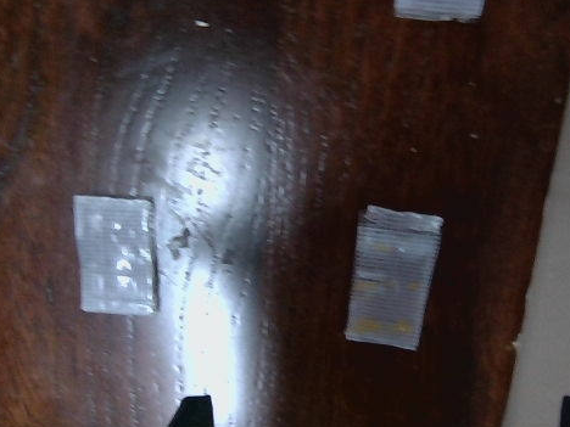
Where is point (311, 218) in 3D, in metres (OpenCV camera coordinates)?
(0.011, 0.002, 0.239)

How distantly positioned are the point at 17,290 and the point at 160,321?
0.210 ft

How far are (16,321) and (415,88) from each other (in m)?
0.203

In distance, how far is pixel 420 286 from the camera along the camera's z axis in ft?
0.781

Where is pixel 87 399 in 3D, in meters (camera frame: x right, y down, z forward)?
(-0.092, 0.087, 0.272)

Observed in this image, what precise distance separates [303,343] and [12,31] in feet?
0.572

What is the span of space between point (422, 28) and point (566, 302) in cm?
31.1

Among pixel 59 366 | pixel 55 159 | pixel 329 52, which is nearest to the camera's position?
pixel 329 52

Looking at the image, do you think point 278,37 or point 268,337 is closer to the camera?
point 278,37

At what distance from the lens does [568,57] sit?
0.211 meters

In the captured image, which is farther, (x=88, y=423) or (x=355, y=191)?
(x=88, y=423)

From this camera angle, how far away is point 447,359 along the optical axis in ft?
0.806

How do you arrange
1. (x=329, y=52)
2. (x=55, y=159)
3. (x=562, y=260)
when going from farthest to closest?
(x=562, y=260)
(x=55, y=159)
(x=329, y=52)

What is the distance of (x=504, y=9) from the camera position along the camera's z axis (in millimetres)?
210

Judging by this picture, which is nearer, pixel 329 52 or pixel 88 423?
pixel 329 52

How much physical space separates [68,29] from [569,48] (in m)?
0.194

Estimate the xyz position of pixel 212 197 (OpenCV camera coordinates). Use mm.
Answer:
(-30, -7, 243)

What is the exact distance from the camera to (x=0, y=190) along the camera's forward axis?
251 millimetres

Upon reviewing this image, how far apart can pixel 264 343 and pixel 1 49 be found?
0.530 feet

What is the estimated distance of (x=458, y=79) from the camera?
0.218 m

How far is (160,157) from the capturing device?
0.791 ft

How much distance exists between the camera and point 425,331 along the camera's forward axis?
0.800 ft

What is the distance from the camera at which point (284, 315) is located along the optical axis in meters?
0.251
